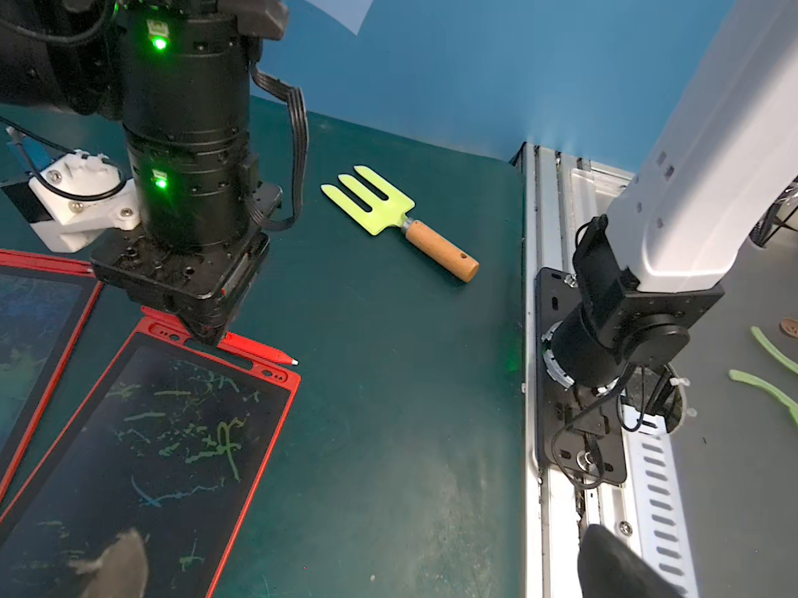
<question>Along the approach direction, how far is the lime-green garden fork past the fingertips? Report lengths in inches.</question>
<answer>15.1 inches</answer>
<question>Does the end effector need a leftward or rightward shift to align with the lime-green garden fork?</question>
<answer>right</answer>
